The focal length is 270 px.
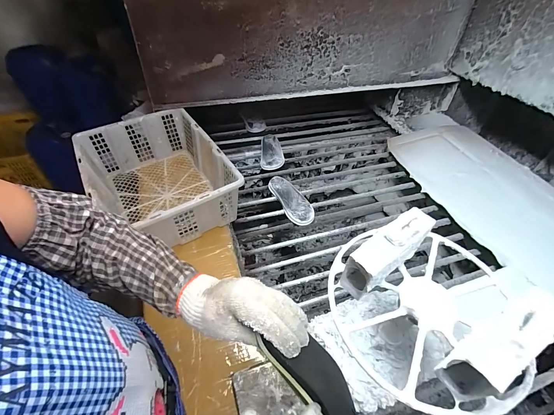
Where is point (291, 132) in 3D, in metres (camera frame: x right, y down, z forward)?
(0.070, -0.352, 1.284)

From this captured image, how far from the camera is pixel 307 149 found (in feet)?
4.02

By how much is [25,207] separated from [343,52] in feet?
3.55

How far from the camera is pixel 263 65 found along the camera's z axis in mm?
983

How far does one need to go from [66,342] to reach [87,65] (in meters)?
1.91

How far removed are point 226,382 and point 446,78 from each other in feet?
4.83

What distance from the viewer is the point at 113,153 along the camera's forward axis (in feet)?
3.05

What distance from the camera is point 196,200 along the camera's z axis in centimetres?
65.8

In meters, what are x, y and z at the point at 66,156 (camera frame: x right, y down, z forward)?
(-1.319, -0.322, 1.719)

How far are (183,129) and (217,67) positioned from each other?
9.69 inches

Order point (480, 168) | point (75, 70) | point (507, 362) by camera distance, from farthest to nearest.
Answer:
point (75, 70) → point (480, 168) → point (507, 362)

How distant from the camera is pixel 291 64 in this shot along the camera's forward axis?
1.01 metres

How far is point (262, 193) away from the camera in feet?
4.23

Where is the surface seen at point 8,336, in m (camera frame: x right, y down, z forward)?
(-0.198, 0.095, 0.203)

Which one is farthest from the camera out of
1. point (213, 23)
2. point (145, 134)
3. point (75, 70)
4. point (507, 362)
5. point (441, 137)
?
point (75, 70)

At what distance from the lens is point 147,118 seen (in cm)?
92.8

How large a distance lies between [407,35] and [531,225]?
2.658ft

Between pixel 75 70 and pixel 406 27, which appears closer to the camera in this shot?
pixel 406 27

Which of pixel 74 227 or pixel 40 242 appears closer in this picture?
pixel 40 242

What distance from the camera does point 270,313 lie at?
0.32m

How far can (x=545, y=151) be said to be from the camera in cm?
137.6

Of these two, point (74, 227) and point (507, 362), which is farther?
point (74, 227)

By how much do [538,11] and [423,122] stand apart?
0.49 m
